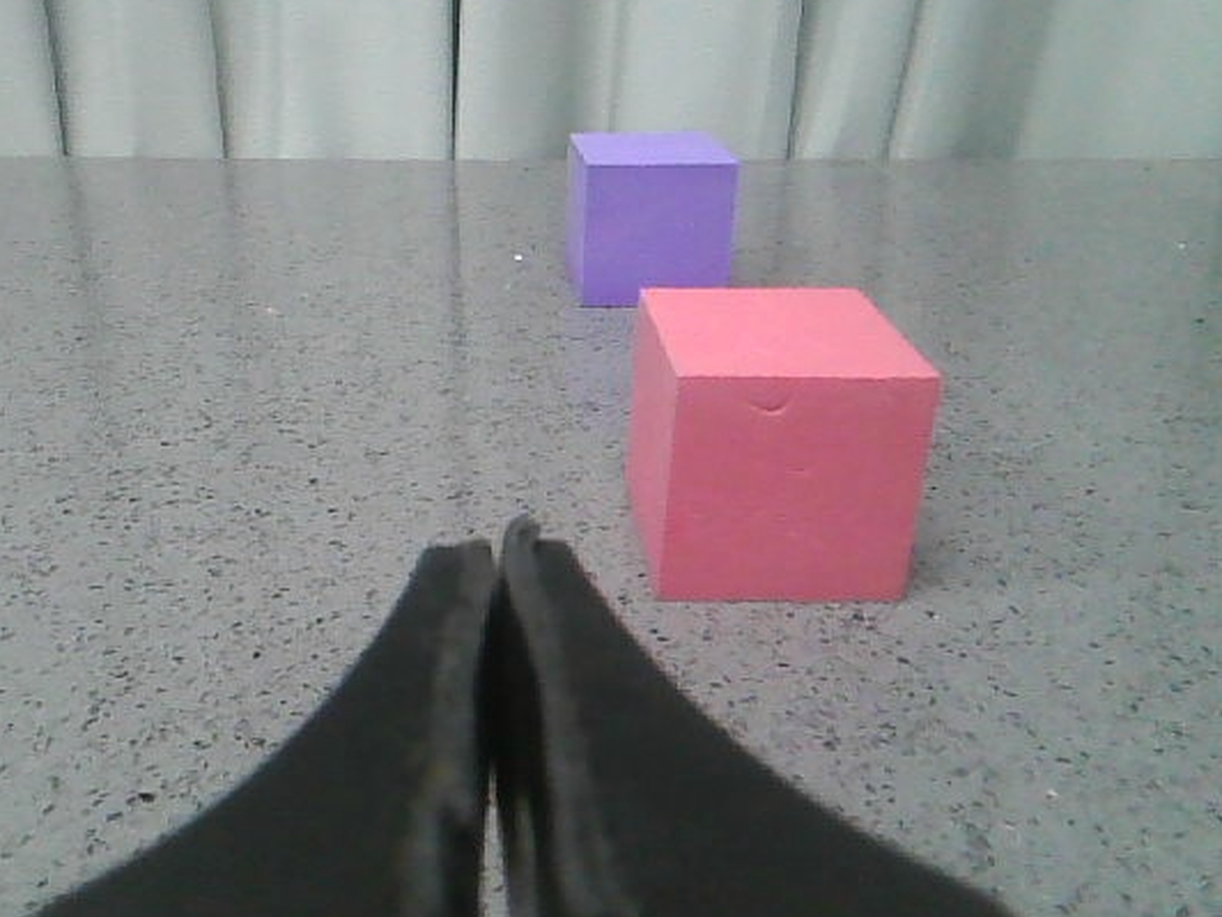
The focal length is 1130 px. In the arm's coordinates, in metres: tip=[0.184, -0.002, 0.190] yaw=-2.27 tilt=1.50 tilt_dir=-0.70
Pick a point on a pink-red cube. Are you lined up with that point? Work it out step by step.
Pink-red cube: at (784, 405)
Going straight down, the gripper lands: below the image
Error right in the image ≈ 0.069 m
Error up in the image ≈ 0.135 m
Image right, in the arm's axes = (cos(yaw), sin(yaw)) = (cos(-2.27), sin(-2.27)) = (-0.644, -0.765)
Image up, in the arm's axes = (-sin(yaw), cos(yaw)) = (0.765, -0.644)
Move = error right × image right + error up × image up = 0.069 × (-0.644, -0.765) + 0.135 × (0.765, -0.644) = (0.059, -0.140) m
New position = tip + move = (0.184, -0.002) + (0.059, -0.140) = (0.243, -0.142) m
Length of the move = √(0.059² + (-0.140)²) = 0.152 m
Lined up (within 0.02 m)? 0.152 ≥ 0.02, so no
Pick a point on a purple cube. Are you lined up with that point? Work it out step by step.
Purple cube: at (653, 198)
Going straight down, the gripper lands: below the image
Error right in the image ≈ 0.069 m
Error up in the image ≈ 0.339 m
Image right, in the arm's axes = (cos(yaw), sin(yaw)) = (cos(-2.27), sin(-2.27)) = (-0.644, -0.765)
Image up, in the arm's axes = (-sin(yaw), cos(yaw)) = (0.765, -0.644)
Move = error right × image right + error up × image up = 0.069 × (-0.644, -0.765) + 0.339 × (0.765, -0.644) = (0.215, -0.271) m
New position = tip + move = (0.184, -0.002) + (0.215, -0.271) = (0.399, -0.273) m
Length of the move = √(0.215² + (-0.271)²) = 0.346 m
Lined up (within 0.02 m)? 0.346 ≥ 0.02, so no
